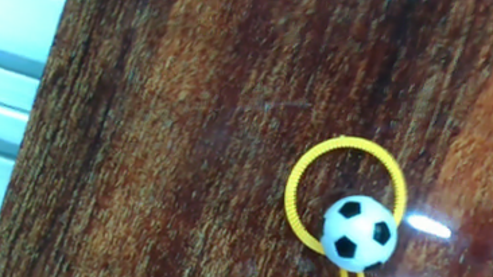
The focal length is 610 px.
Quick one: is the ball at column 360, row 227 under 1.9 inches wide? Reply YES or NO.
YES

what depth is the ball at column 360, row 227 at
26.9 centimetres

